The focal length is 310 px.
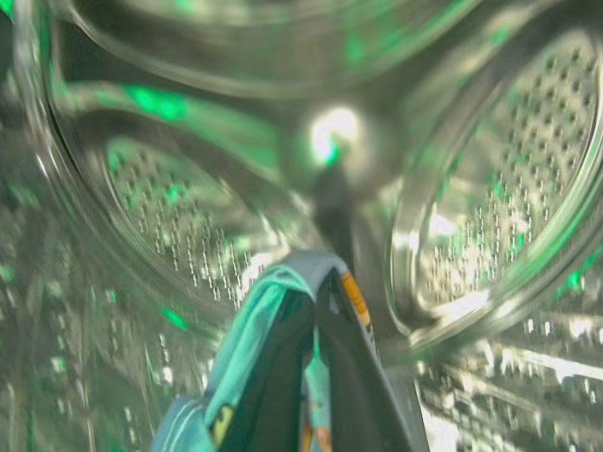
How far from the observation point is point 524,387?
0.876 feet

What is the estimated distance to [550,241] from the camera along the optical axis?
280 millimetres

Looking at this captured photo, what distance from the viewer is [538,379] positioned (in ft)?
0.86

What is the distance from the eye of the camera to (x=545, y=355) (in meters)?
0.27

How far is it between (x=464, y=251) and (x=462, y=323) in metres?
0.09

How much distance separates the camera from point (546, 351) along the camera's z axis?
26.6cm

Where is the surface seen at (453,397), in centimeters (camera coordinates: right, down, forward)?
(15.7, 17.8, 31.0)

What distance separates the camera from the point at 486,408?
283 millimetres

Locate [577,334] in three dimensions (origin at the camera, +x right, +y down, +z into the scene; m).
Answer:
(0.243, 0.096, 0.252)

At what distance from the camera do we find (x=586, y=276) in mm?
258

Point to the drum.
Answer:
(521,157)

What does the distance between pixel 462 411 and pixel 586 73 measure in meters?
0.32

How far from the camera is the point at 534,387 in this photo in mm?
260

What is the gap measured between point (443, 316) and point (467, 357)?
0.05 m

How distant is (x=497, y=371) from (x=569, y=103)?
251mm
